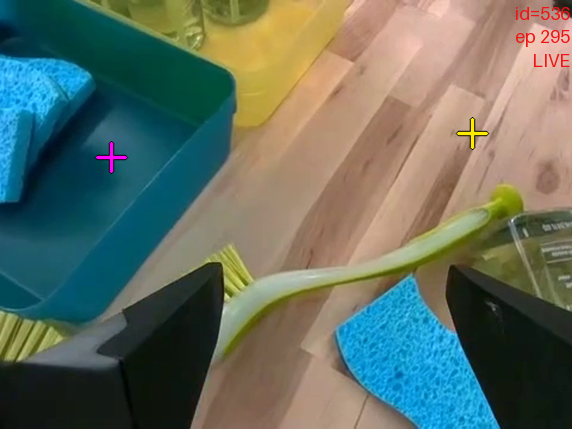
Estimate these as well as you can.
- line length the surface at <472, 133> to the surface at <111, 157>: 302mm
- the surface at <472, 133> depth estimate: 332mm
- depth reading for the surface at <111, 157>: 305mm
